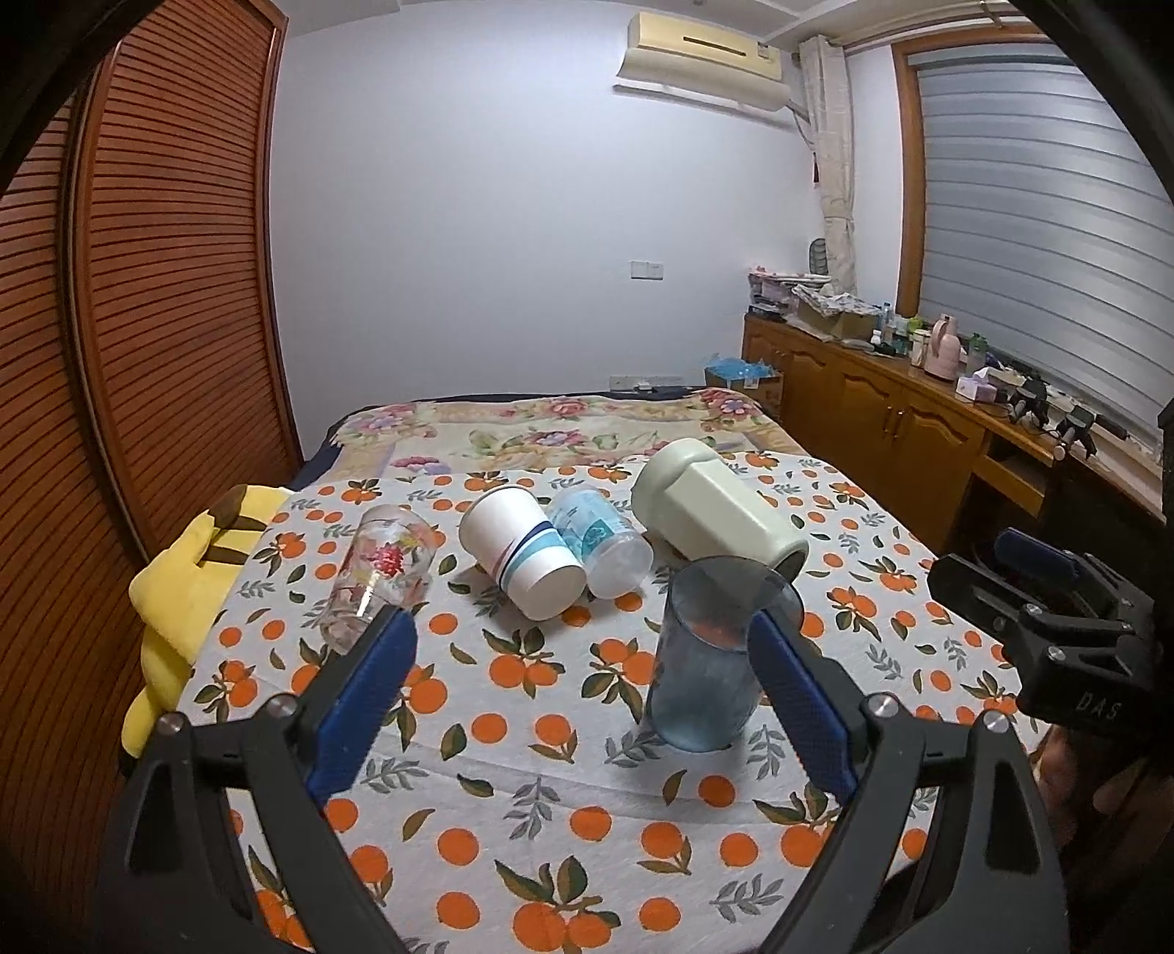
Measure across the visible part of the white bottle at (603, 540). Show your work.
Real size ≈ 9.3 cm
Opposite edges: (574, 487), (632, 590)
Apparent size = √((632 − 574)² + (590 − 487)²) = 118 px
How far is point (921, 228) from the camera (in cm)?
137.1
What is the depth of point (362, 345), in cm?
199.7
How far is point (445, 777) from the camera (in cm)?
20.0
